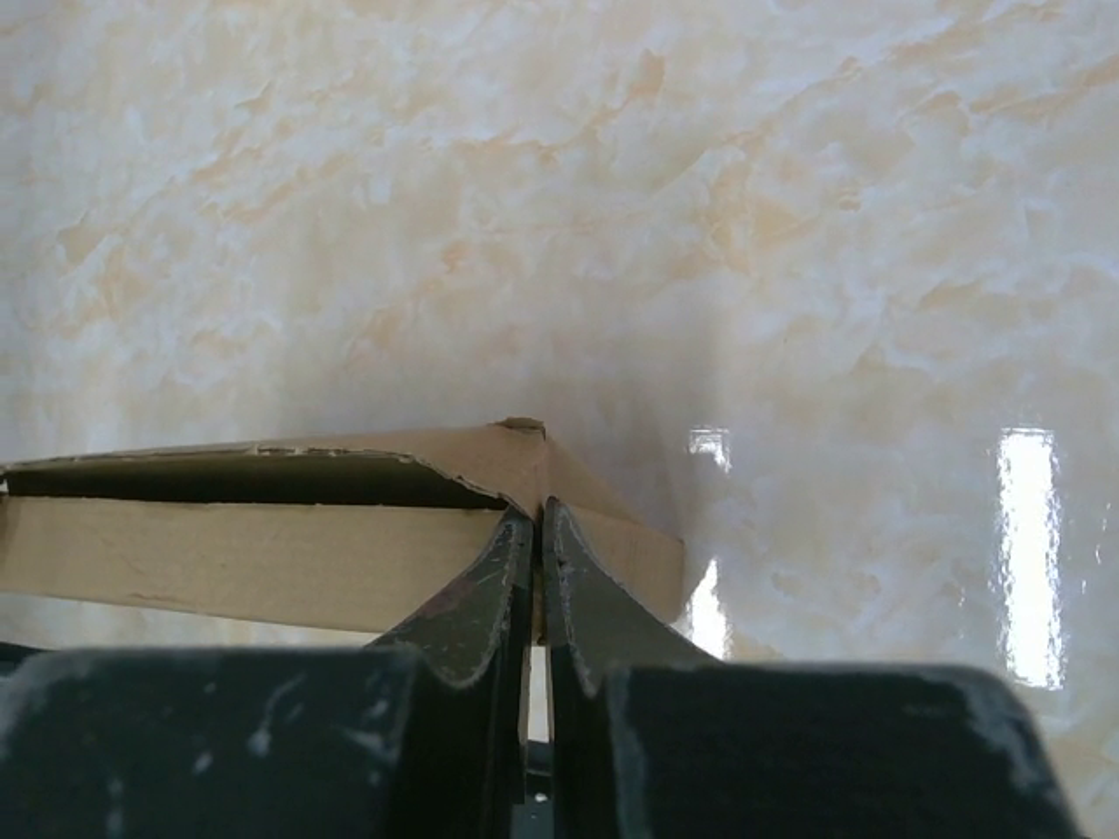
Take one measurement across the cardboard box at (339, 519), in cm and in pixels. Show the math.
Actual span ~ 4.6 cm
Edge pixels: (336, 438), (344, 628)
Apparent span = sqrt((344 - 336)**2 + (628 - 438)**2) = 190 px
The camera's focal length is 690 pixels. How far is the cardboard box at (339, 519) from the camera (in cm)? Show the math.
Distance = focal length * actual span / apparent span = 690 * 4.6 / 190 = 16.7 cm
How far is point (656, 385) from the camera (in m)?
0.274
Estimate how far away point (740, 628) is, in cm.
25.6
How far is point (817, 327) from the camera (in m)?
0.253
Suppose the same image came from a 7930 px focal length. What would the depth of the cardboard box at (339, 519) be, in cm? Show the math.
Distance = focal length * actual span / apparent span = 7930 * 4.6 / 190 = 192.0 cm
